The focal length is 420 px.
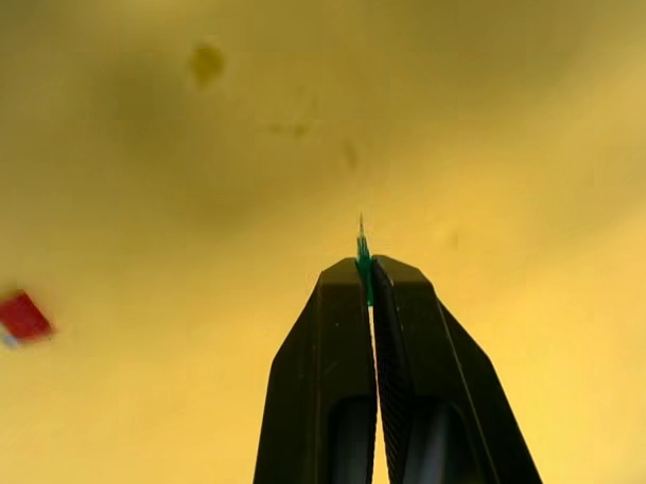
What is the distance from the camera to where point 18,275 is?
0.131 meters

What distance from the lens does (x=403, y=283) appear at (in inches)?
3.01

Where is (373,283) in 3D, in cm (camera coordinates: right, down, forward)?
(1.1, 0.9, 8.8)

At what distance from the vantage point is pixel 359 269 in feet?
0.299

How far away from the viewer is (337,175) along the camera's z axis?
0.126 m

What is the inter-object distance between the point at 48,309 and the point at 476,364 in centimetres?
13.4

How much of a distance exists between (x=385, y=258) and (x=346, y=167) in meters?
0.043

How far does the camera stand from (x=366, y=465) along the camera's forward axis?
0.201 feet

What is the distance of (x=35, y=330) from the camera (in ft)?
0.449

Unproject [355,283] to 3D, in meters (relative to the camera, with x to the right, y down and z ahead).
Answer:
(0.006, 0.008, 0.079)

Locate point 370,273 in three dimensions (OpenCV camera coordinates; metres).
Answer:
(0.010, 0.007, 0.093)

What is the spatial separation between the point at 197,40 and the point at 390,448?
0.365 ft

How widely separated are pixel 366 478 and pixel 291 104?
0.098 m

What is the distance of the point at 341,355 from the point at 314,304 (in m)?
0.013

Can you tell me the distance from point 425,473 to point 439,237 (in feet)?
0.262

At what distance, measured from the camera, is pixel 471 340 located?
68mm

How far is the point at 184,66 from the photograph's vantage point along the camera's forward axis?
0.378 ft

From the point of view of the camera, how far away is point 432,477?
0.205ft
